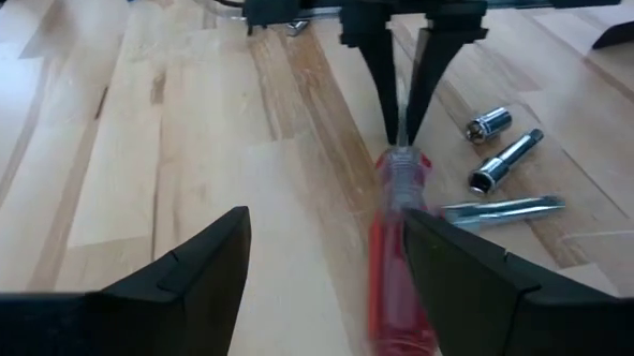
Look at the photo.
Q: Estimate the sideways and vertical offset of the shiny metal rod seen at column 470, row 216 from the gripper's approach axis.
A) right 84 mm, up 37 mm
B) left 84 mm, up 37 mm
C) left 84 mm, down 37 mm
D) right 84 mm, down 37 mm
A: D)
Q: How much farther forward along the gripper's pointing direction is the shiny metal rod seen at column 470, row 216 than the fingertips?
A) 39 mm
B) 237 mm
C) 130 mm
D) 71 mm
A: D)
